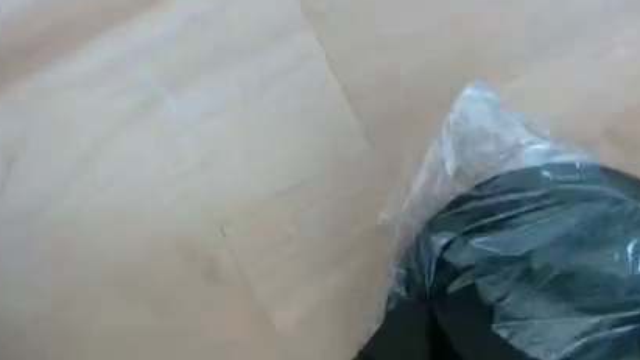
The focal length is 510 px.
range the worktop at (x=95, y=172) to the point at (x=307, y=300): 5.3 centimetres
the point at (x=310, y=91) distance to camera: 10.7 centimetres
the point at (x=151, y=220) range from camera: 11.4 centimetres
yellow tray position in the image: no yellow tray in this image
